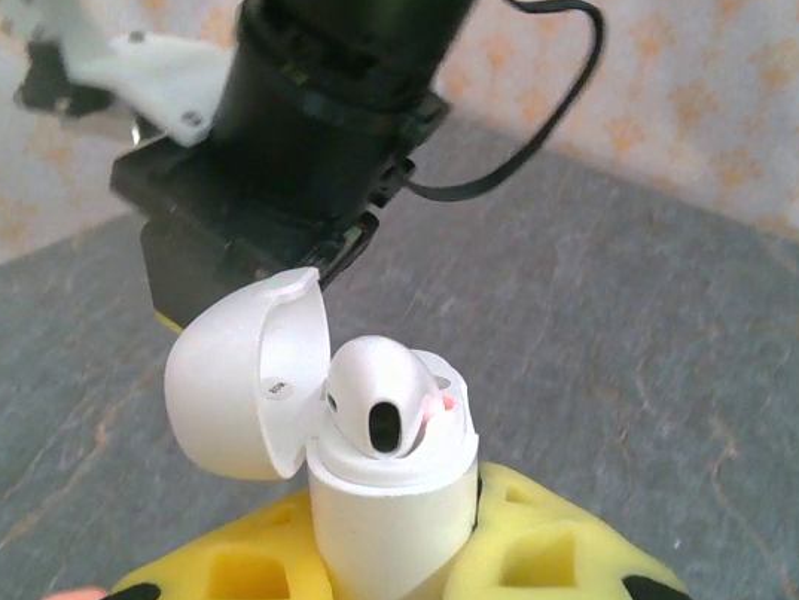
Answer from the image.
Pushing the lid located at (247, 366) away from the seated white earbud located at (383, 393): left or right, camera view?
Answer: Left
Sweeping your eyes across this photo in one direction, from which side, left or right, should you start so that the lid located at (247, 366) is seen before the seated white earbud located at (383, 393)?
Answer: Left
